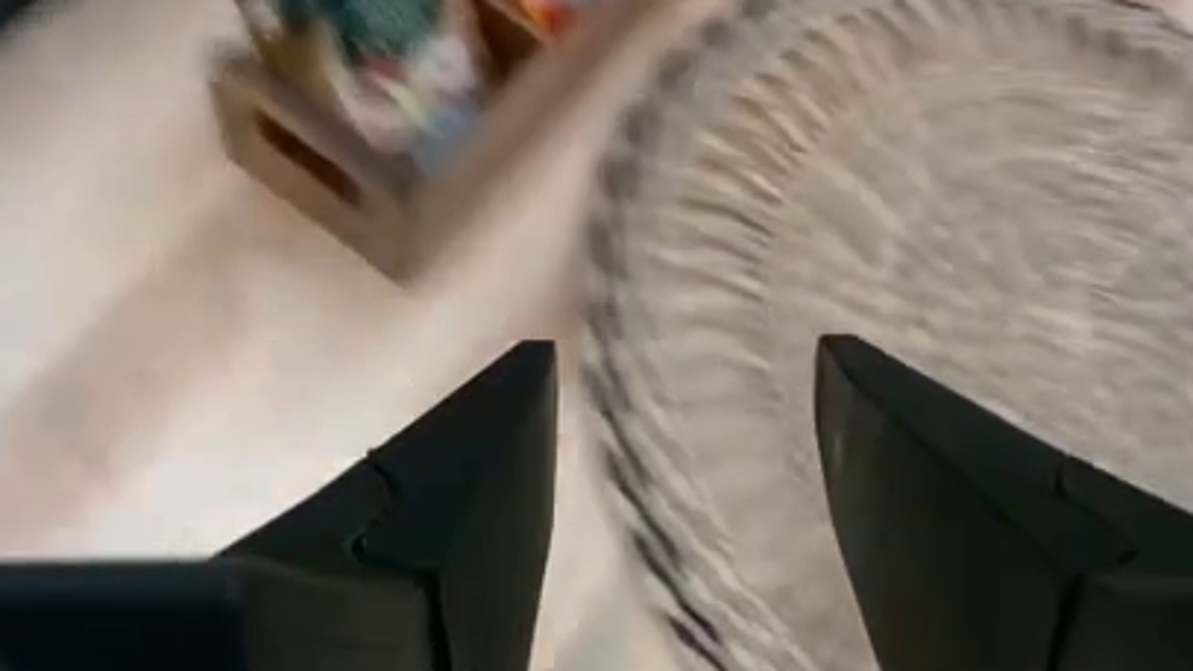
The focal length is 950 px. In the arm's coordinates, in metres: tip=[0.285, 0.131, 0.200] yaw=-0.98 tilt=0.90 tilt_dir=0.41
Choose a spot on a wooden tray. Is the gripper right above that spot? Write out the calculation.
Wooden tray: at (388, 209)
Going straight down, the gripper lands at: (498, 623)
Gap right in the image ≈ -0.044 m
Gap up in the image ≈ 0.110 m
Image right, in the arm's axes = (cos(yaw), sin(yaw)) = (cos(-0.98), sin(-0.98)) = (0.557, -0.830)
Image up, in the arm's axes = (-sin(yaw), cos(yaw)) = (0.830, 0.557)
Move = gap right · image right + gap up · image up = -0.044 · (0.557, -0.830) + 0.110 · (0.830, 0.557) = (0.067, 0.098) m
New position = tip + move = (0.285, 0.131) + (0.067, 0.098) = (0.352, 0.229) m
Length of the move = √(0.067² + 0.098²) = 0.119 m
Lined up (within 0.02 m)? 0.119 ≥ 0.02, so no
